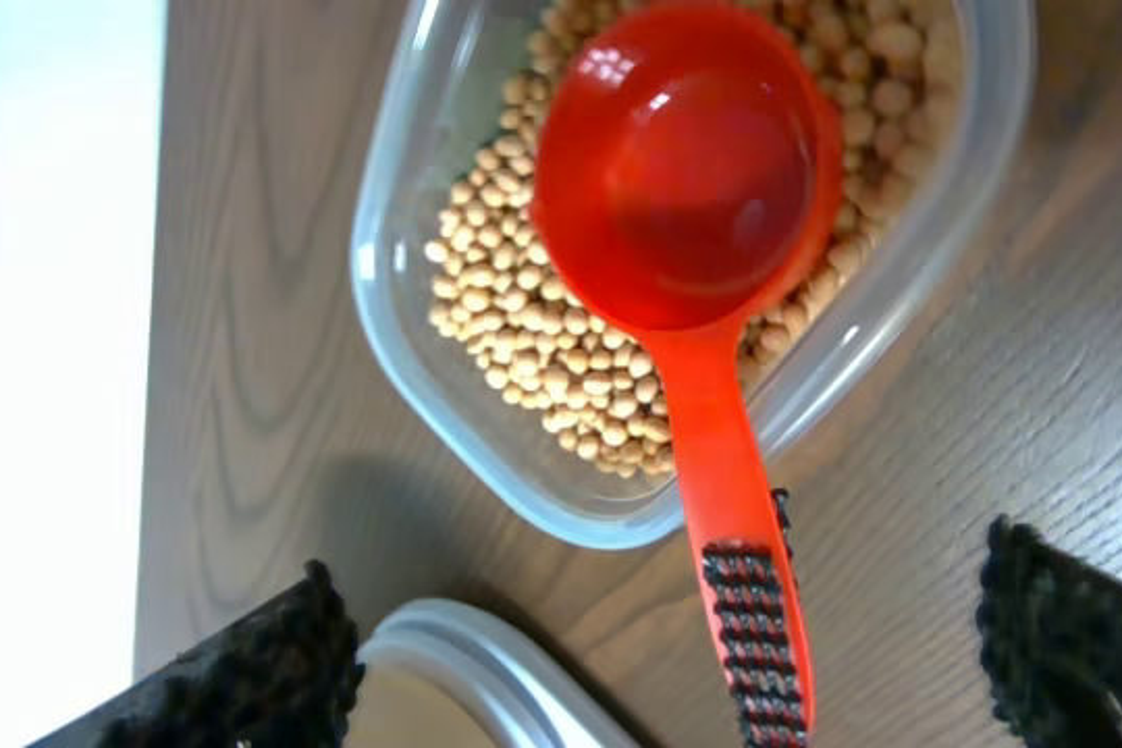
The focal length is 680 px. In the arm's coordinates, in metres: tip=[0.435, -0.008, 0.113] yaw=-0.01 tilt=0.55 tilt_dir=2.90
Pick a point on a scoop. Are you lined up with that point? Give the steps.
Scoop: at (684, 206)
Where the gripper would land: (766, 487)
Offset right in the picture ≈ -0.031 m
Offset up in the picture ≈ 0.052 m
Picture right, in the arm's axes = (cos(yaw), sin(yaw)) = (cos(-0.01), sin(-0.01)) = (1.000, -0.010)
Picture up, in the arm's axes = (-sin(yaw), cos(yaw)) = (0.010, 1.000)
Move = offset right × picture right + offset up × picture up = -0.031 × (1.000, -0.010) + 0.052 × (0.010, 1.000) = (-0.030, 0.052) m
Goal = tip + move = (0.435, -0.008) + (-0.030, 0.052) = (0.405, 0.044) m
Length of the move = √((-0.030)² + 0.052²) = 0.060 m
Lined up (within 0.02 m)? 0.060 ≥ 0.02, so no
